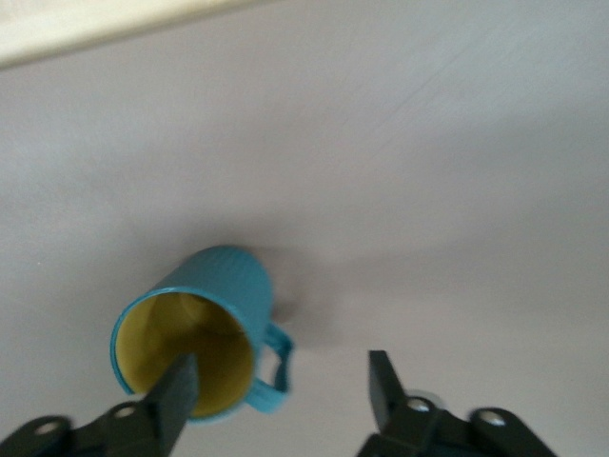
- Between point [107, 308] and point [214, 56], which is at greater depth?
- Point [107, 308].
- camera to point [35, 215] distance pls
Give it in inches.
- 11.3 in.
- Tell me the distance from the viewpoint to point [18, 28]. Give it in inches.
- 10.4 in.
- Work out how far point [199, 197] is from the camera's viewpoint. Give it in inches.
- 11.0 in.
